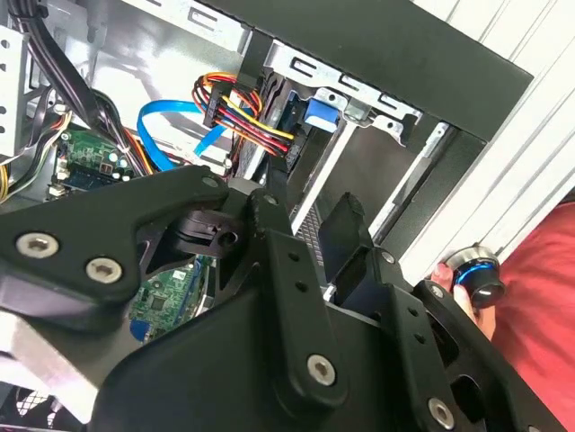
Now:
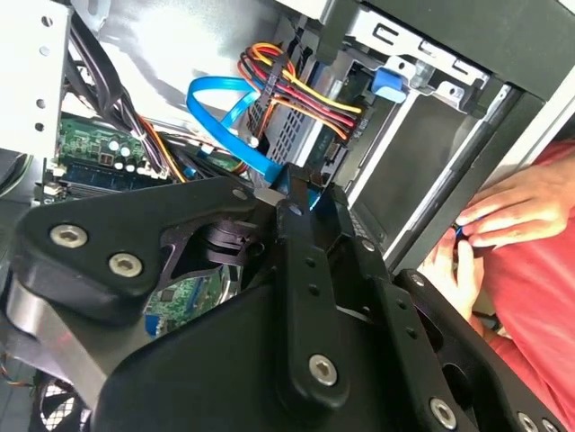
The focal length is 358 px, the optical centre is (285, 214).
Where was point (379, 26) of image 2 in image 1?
[296, 59]
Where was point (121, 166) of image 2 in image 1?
[118, 175]
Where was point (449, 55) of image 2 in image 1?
[373, 89]
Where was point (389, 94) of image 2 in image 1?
[318, 123]
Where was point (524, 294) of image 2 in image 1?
[548, 359]
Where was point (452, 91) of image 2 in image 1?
[390, 125]
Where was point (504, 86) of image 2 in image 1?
[440, 124]
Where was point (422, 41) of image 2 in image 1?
[342, 75]
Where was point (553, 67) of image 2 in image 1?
[489, 107]
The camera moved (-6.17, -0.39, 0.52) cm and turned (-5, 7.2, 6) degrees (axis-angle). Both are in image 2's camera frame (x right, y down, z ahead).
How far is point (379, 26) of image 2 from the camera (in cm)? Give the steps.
Same point in image 1: (296, 59)
Lens distortion: small
Corrected for the turn = (296, 59) rotated by (5, -7.2, -6) degrees = (232, 21)
Parallax in x = 232 - 379 = -147 px
Pixels from centre = 232 - 285 = -53 px
Depth = (focal length * move right - pixels from centre * move ahead) / parallax = (358 * (-6.17) - (-53) * 0.52) / (-147) = (-2208.86 - (-27.56)) / (-147) = -2181.3 / (-147) = 14.8 cm
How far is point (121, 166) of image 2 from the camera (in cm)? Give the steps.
Same point in image 1: (118, 175)
Lens distortion: small
Corrected for the turn = (118, 175) rotated by (5, -7.2, -6) degrees = (52, 161)
Parallax in x = 52 - 121 = -69 px
Pixels from centre = 52 - 285 = -233 px
Depth = (focal length * move right - pixels from centre * move ahead) / parallax = (358 * (-6.17) - (-233) * 0.52) / (-69) = (-2208.86 - (-121.16)) / (-69) = -2087.7 / (-69) = 30.3 cm
